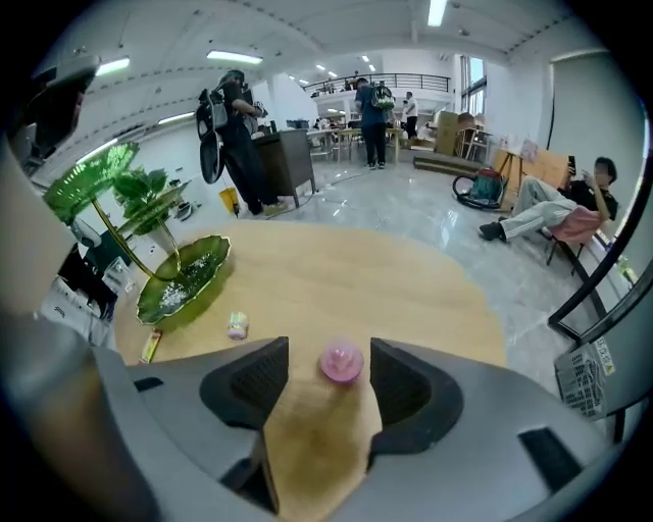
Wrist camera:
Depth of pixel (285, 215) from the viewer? Roughly 146.7 cm
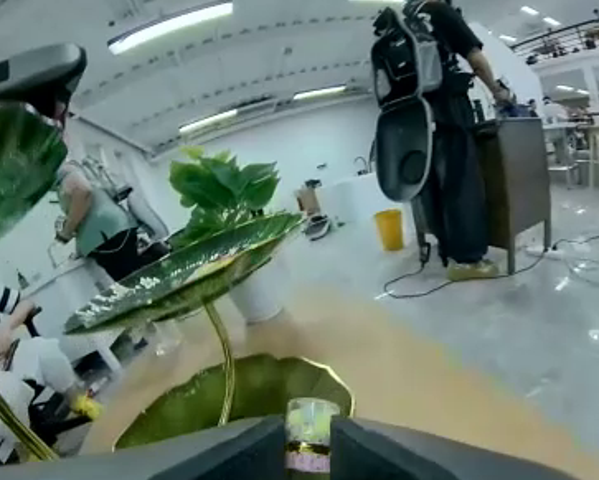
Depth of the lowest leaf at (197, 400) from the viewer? Roughly 22.6 cm
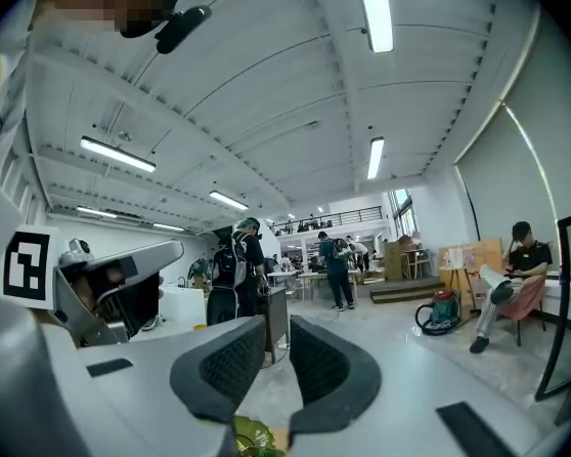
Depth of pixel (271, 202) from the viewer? Roughly 450.1 cm
